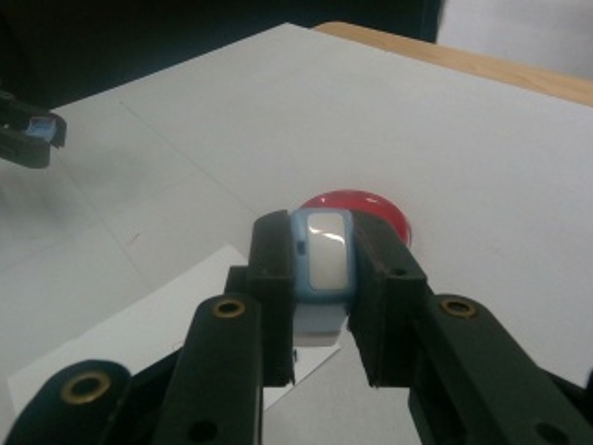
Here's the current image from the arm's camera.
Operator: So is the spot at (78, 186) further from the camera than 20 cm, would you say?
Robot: yes
